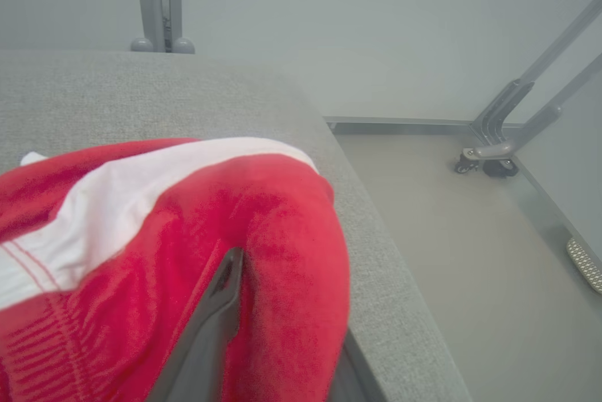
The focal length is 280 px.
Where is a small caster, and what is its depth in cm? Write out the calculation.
Location: (501, 169)
Edges: (483, 169), (518, 169)
Size in the image = 518 − 483 = 35 px
Physical size ≈ 8.6 cm
Distance from the camera = focal length × physical size ÷ size in the image = 280 × 8.6 ÷ 35 = 68.8 cm
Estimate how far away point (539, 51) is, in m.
0.684
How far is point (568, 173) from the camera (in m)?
0.616
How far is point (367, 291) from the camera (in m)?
0.177
